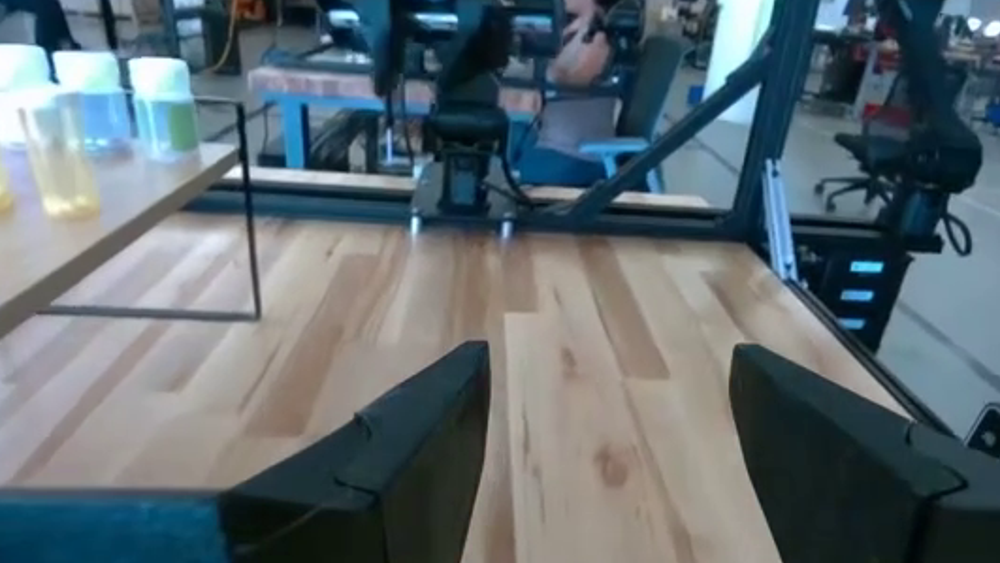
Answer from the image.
what sideways move puts the gripper in line with the white cap @ (87, 70), in metres?

Estimate: 0.314 m to the left.

How far should I advance the hand so its fingertips are level with the white cap @ (87, 70), in metres?

About 0.302 m.

In the wrist view, how should the gripper be shifted to sit in line with the bottle @ (49, 108), in metres?

Just 0.257 m to the left and 0.028 m up.

For the tool to point directly at the white cap @ (87, 70), does it move up or down in the camera picture?

The gripper should go up.

